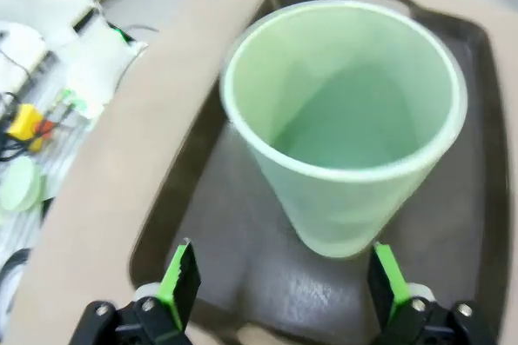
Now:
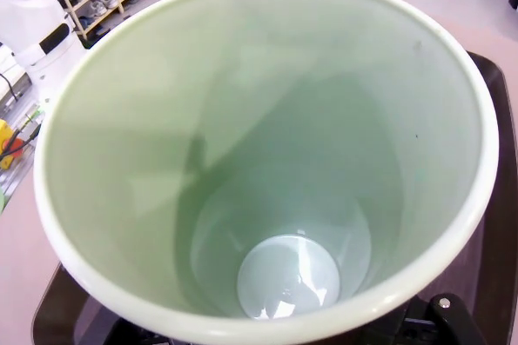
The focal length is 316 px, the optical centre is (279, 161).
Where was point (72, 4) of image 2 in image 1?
out of view
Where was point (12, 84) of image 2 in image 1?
[30, 70]
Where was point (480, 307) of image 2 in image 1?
[485, 202]
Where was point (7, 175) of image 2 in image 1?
[39, 157]
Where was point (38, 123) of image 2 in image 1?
[67, 104]
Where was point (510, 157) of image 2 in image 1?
[497, 95]
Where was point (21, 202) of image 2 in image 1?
[85, 167]
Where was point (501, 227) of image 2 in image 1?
[493, 145]
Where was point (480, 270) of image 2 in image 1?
[481, 177]
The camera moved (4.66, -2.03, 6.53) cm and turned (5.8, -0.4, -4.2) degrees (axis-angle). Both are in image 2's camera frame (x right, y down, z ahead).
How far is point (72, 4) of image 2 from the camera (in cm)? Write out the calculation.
Match in image 1: out of view, so can't triangulate
Depth by eye ≈ 196.2 cm
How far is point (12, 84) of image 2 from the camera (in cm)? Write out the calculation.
Match in image 1: (30, 70)
Lens distortion: too large to triangulate
Depth by eye ≈ 58.2 cm
